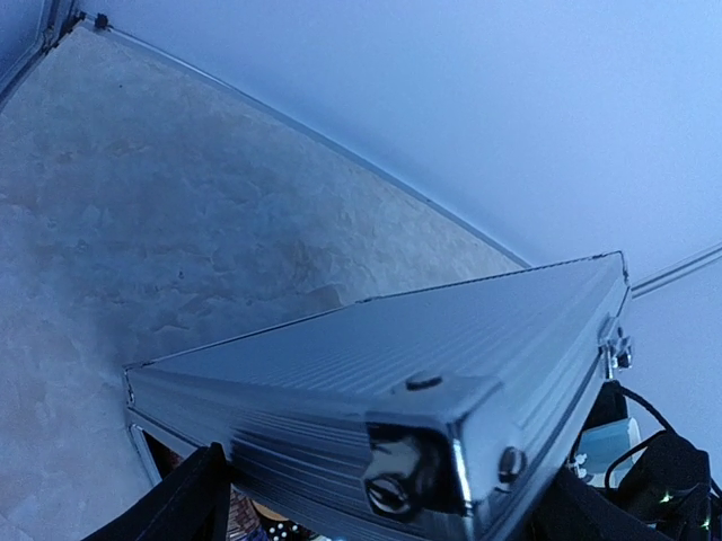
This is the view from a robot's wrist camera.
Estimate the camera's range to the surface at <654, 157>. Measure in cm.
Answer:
Around 47.9 cm.
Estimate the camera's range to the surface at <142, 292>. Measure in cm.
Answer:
Around 25.0 cm.
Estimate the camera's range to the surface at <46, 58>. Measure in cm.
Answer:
Around 24.3 cm.
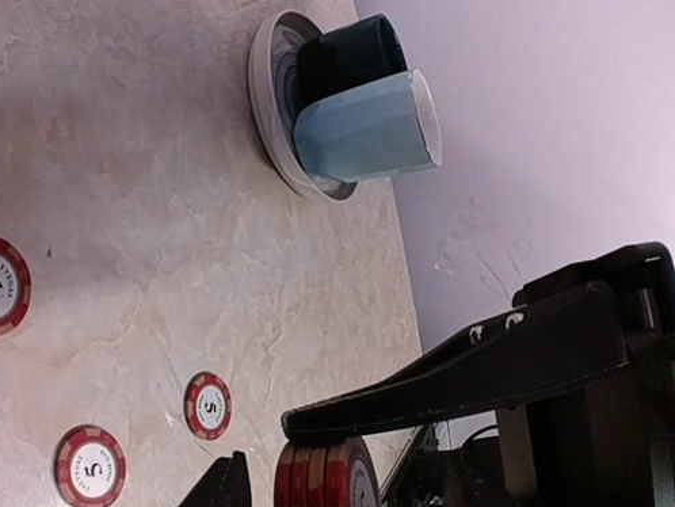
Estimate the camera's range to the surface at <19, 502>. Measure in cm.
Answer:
Around 14.7 cm.
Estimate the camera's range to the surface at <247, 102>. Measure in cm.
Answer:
Around 35.7 cm.
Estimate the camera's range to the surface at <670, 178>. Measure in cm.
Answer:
Around 57.5 cm.
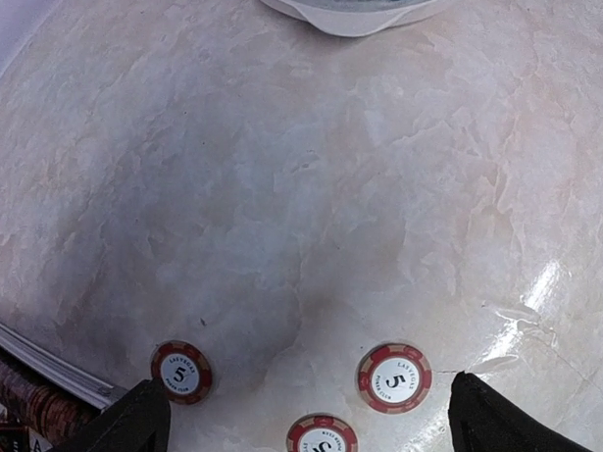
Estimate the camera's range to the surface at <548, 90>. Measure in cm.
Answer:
Around 18.6 cm.
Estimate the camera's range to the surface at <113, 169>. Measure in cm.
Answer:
Around 22.1 cm.
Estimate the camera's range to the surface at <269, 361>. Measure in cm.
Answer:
Around 18.2 cm.
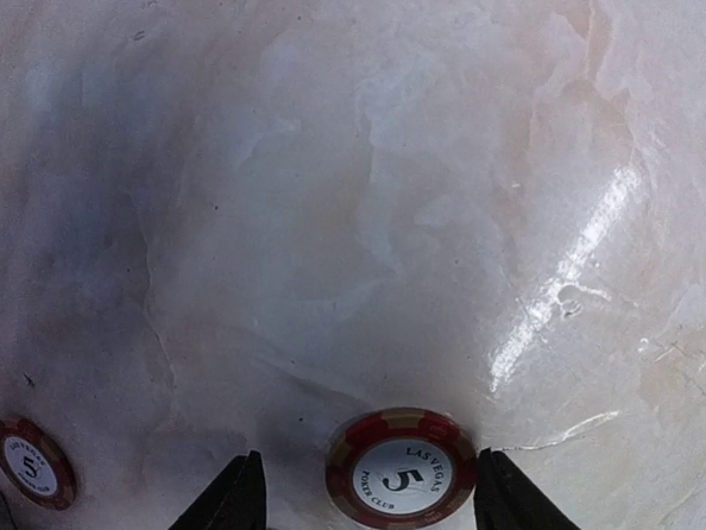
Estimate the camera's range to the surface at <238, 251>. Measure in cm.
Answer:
Around 9.4 cm.
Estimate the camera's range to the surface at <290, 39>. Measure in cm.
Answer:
Around 8.7 cm.
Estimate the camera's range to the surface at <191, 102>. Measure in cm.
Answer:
Around 9.0 cm.
